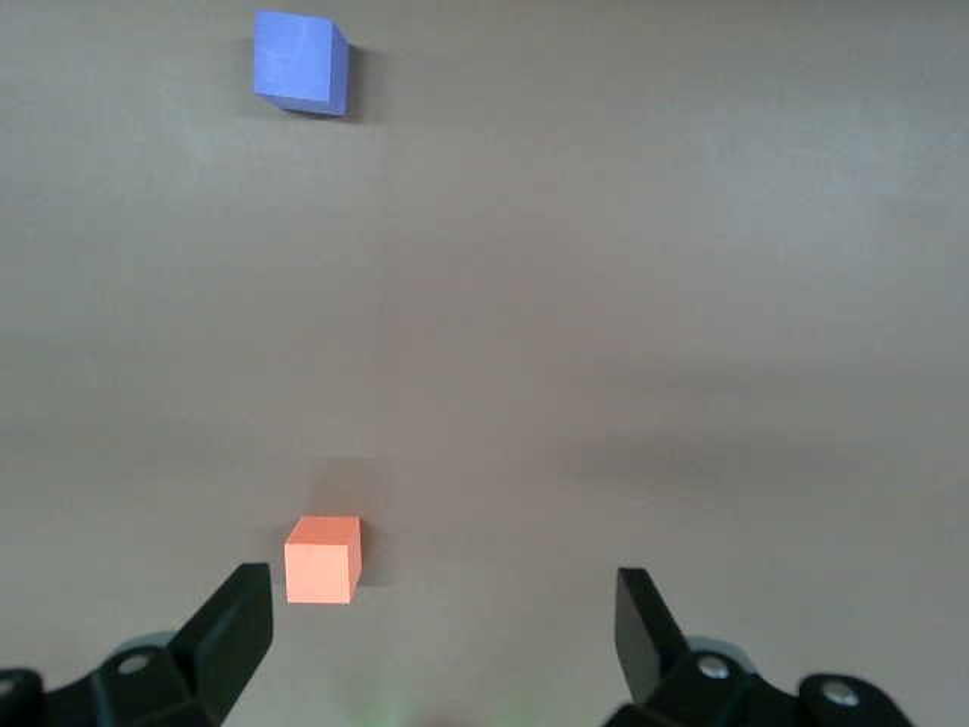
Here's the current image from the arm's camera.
Q: To push the purple block seen at (302, 61) off the nearer of the photo's left and right edges, which side of it do I poke, left or right?
A: right
B: left
A: A
Q: Should a hand pushing the orange block seen at (323, 558) toward the gripper rest on its right side, camera's view?
A: yes
B: no
A: B
Q: To bring the purple block seen at (302, 61) to the middle of the view, should the image content be dragged right or left?
A: right
B: left
A: A
